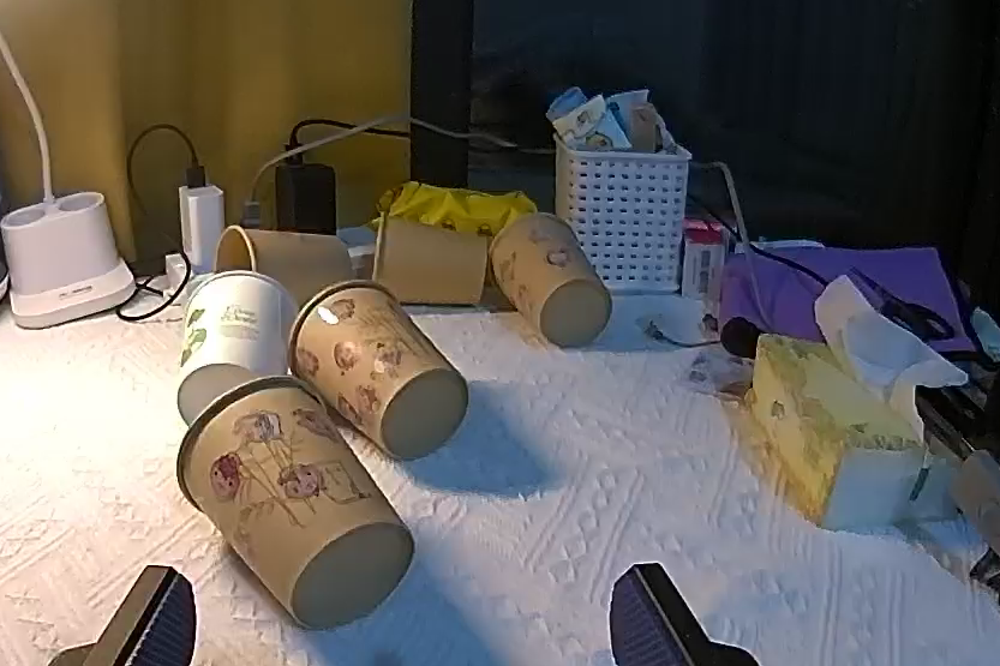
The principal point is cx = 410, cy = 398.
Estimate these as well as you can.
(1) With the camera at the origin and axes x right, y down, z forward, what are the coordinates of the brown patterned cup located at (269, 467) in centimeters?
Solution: (-4.9, 3.1, 26.6)
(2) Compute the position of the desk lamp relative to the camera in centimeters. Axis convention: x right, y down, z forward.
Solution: (-27.2, -10.0, 54.5)
